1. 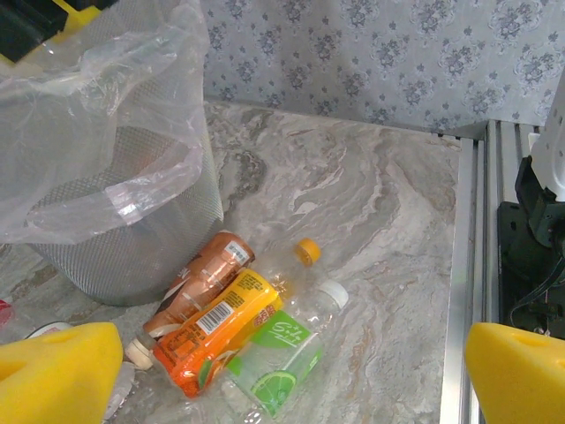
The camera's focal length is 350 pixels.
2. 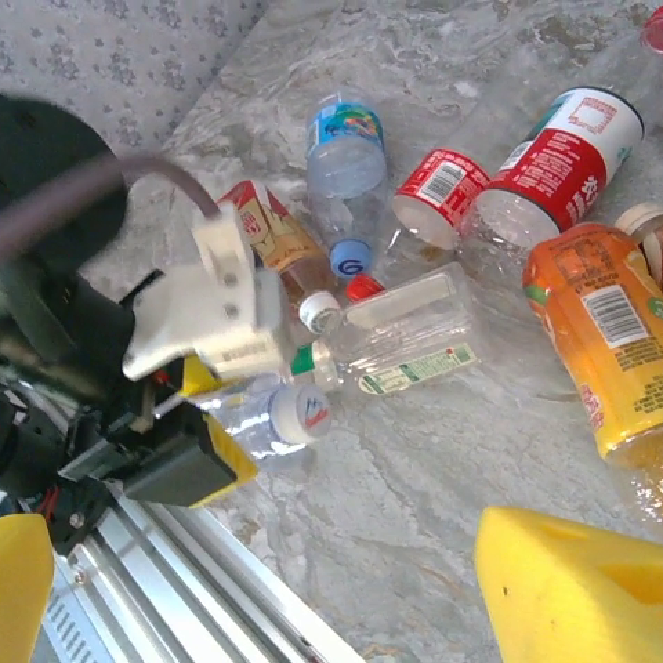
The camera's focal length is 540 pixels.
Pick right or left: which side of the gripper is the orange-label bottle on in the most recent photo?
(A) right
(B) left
A
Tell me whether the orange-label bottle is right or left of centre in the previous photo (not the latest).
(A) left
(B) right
A
